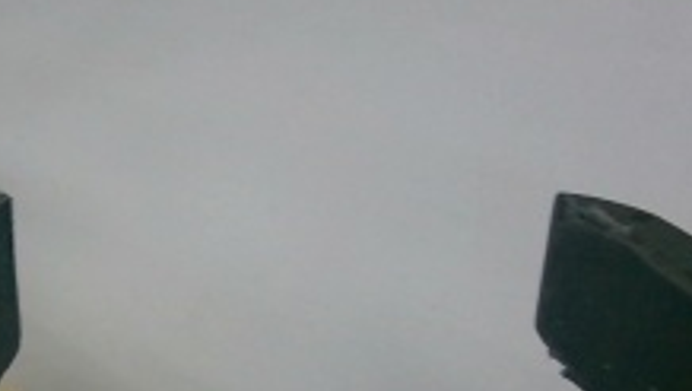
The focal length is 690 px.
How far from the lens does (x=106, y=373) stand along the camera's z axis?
237mm

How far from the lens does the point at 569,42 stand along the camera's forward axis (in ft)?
1.12

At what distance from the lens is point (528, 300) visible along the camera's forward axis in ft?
0.80

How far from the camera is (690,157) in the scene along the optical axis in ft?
0.93

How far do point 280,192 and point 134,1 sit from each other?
0.22 m

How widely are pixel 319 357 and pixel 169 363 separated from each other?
53mm

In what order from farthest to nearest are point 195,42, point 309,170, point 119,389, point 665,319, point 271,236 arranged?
point 195,42 → point 309,170 → point 271,236 → point 119,389 → point 665,319

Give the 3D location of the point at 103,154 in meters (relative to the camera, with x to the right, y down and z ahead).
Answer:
(-0.119, -0.020, 0.325)

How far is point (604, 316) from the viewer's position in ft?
0.29

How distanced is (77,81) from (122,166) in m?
0.09

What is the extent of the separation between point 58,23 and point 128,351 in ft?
0.90

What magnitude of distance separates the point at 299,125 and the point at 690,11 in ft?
0.61

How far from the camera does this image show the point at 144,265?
27.2 centimetres

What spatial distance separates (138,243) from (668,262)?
23.3 cm

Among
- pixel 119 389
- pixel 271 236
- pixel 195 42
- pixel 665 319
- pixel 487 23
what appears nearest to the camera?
pixel 665 319

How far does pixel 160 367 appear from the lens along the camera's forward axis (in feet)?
0.78

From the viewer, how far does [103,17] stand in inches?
16.80

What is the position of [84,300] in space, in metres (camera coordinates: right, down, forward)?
(-0.104, 0.042, 0.262)

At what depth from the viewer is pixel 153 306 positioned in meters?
0.26

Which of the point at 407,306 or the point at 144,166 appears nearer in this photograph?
the point at 407,306

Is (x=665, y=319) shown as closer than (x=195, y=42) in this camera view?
Yes

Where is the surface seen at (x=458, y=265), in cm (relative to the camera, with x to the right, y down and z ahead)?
(3.8, 2.5, 25.7)

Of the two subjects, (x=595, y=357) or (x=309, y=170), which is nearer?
(x=595, y=357)
